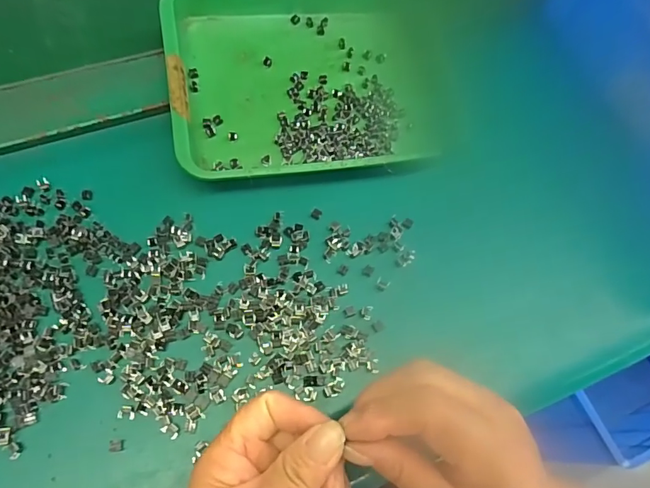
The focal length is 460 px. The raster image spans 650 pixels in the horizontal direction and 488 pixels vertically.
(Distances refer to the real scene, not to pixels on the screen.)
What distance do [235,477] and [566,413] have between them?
33.93 inches

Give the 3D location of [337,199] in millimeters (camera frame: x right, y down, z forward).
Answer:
(9, -31, 338)

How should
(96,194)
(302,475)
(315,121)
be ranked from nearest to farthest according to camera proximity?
1. (302,475)
2. (96,194)
3. (315,121)

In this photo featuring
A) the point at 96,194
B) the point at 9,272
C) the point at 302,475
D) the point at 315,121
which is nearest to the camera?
the point at 302,475

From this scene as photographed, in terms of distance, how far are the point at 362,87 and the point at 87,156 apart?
216mm

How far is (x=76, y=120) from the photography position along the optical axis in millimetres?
336

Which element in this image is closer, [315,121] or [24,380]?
[24,380]

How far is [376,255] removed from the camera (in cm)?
32.5

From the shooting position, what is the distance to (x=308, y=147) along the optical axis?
0.351m

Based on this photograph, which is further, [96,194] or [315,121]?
[315,121]

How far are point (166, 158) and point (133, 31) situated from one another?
5.23 inches

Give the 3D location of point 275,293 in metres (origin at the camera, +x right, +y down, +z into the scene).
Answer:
(-0.033, 0.033, 0.298)

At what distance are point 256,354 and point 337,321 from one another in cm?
5.7

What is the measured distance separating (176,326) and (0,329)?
0.336ft

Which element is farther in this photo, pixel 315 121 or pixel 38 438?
pixel 315 121

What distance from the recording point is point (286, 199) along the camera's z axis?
0.331m

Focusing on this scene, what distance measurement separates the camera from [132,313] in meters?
0.278

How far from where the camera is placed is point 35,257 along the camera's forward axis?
0.286 meters

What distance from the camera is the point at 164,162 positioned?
0.331 meters

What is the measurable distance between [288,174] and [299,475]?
0.668 ft

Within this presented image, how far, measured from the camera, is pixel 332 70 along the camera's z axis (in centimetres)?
38.0

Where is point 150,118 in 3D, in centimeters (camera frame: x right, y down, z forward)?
(-13.2, -9.3, 34.7)

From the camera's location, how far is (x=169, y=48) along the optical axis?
34.3cm
